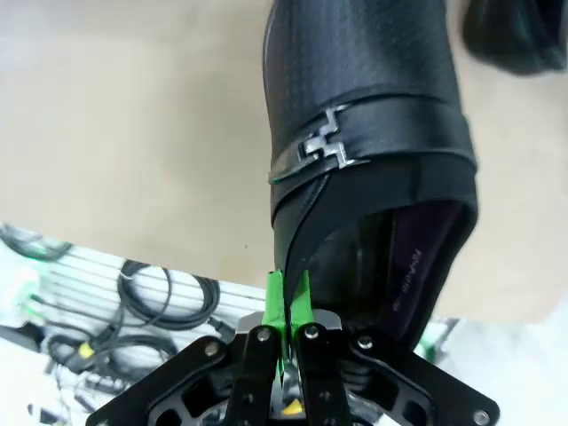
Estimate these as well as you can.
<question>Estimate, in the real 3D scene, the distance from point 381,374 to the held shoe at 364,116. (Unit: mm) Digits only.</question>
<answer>76</answer>
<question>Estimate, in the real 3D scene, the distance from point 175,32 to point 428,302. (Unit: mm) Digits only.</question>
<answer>259</answer>
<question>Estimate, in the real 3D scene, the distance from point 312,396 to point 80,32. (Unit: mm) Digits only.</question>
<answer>313</answer>
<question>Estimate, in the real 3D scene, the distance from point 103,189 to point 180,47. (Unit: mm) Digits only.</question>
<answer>155</answer>
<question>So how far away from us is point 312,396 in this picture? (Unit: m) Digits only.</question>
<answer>0.078</answer>
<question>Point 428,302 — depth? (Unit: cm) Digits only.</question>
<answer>11.5</answer>
